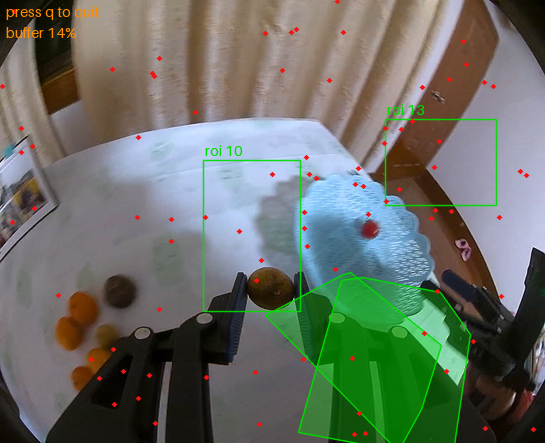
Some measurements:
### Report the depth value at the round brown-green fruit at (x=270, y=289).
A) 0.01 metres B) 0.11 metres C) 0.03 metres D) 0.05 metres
B)

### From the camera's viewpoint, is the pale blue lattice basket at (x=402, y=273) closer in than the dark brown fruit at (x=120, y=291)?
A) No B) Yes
A)

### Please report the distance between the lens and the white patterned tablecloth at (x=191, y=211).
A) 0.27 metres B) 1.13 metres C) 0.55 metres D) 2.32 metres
A)

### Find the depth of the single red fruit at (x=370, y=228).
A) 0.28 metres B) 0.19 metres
A)

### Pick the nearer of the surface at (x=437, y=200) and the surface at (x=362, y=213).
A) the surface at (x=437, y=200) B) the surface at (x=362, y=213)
B)

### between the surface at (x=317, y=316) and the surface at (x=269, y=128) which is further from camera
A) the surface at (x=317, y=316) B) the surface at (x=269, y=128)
B)

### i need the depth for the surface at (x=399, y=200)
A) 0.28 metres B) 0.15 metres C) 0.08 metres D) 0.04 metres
A)

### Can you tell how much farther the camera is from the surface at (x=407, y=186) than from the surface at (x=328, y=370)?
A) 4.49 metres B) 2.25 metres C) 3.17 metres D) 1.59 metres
D)

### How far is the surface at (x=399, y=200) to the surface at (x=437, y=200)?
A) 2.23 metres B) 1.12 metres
A)

